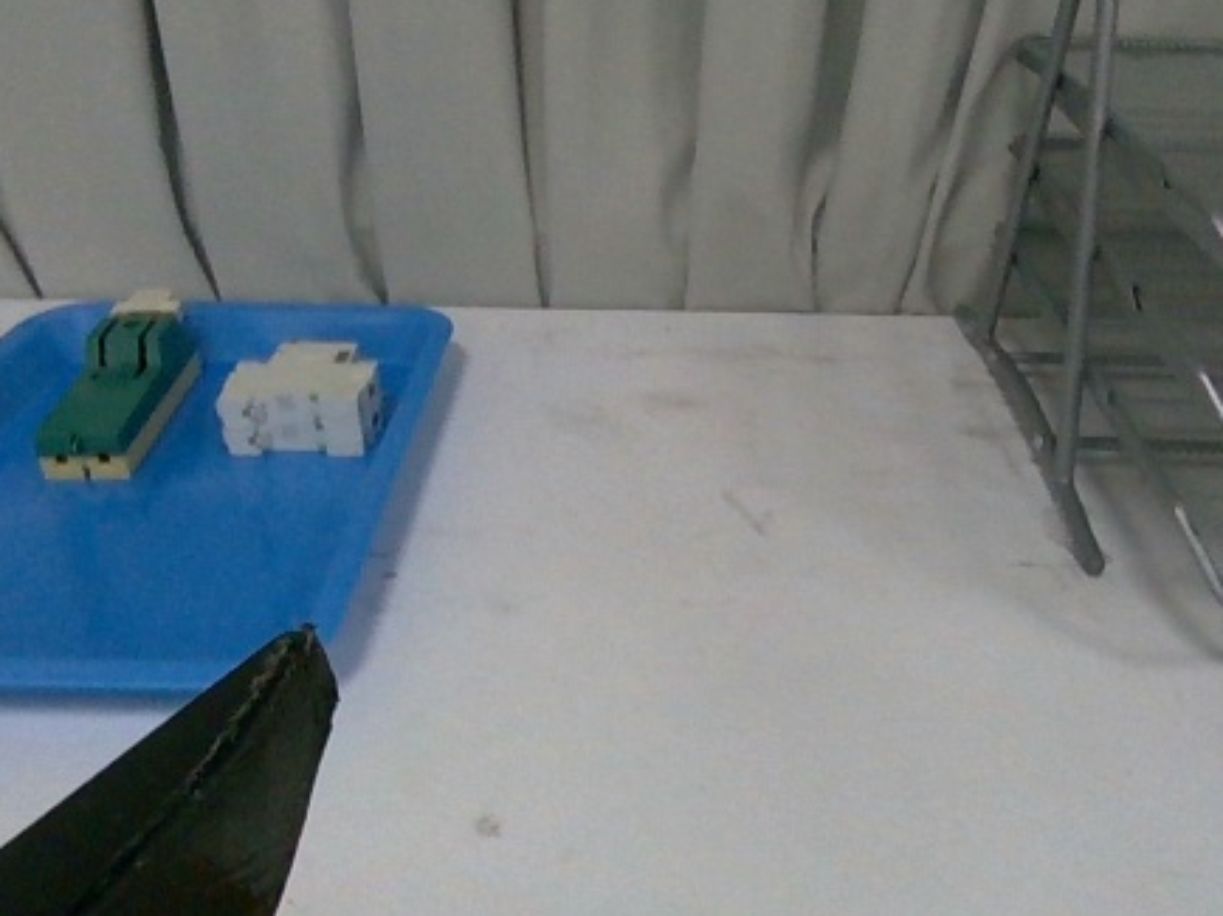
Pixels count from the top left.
Looking at a transparency of this image from its reverse side, is the green-and-cream switch to the left or right?
right
If you counted objects on each side of the photo's vertical midline, which side's count, right or left, would include the green-and-cream switch?
left
